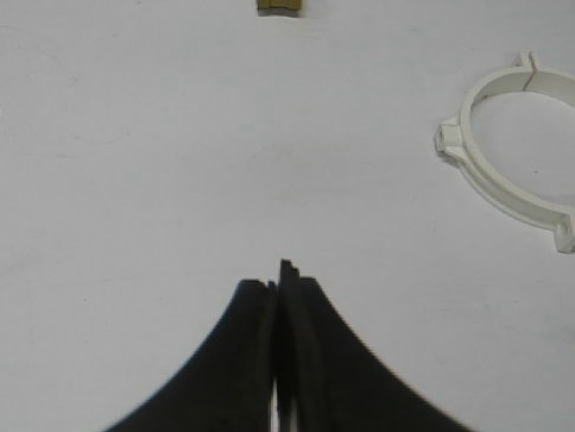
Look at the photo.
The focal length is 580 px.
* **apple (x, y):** Not in view
* **can see the drainage pipe clamps:** Yes
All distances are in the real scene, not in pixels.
* **Distance (the spot at pixel (354,143), the spot at pixel (395,258)):** 8.6 centimetres
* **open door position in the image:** Not in frame
* **range to the spot at pixel (429,79):** 42.6 centimetres
